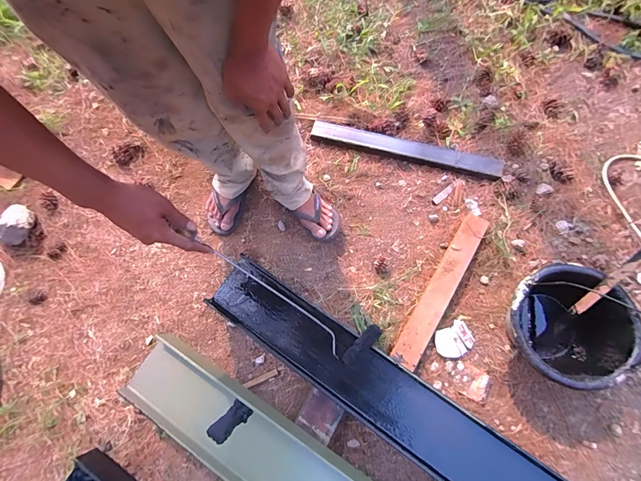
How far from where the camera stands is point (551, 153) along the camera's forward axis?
37.18 inches

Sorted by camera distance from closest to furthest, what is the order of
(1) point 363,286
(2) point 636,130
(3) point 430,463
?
(3) point 430,463
(1) point 363,286
(2) point 636,130

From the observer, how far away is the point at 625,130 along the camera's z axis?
0.990m

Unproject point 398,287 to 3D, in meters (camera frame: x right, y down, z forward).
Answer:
(0.216, 0.130, 0.886)

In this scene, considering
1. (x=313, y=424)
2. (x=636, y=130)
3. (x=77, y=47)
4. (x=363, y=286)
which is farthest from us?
(x=636, y=130)

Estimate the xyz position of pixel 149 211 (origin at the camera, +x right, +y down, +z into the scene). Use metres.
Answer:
(-0.245, -0.041, 0.459)

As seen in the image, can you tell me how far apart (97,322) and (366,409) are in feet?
2.567

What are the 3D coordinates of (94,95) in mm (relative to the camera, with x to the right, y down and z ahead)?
(-778, -497, 1103)

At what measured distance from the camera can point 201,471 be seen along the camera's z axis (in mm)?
794

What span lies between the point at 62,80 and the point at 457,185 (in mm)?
1367

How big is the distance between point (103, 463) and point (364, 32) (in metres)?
1.445

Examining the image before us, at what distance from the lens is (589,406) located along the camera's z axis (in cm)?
78.7

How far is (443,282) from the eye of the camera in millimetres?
837

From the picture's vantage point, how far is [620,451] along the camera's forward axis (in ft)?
2.517

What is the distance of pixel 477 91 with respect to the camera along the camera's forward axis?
1.034m

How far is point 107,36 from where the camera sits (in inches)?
19.05

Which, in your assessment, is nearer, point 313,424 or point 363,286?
point 313,424

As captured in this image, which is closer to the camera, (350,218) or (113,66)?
(113,66)

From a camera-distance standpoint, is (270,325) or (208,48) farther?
(270,325)

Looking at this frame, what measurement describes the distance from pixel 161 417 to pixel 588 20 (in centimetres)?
171.6

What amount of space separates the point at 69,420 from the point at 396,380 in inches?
33.76

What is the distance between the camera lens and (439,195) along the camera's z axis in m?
0.948

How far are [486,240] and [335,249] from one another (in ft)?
1.383
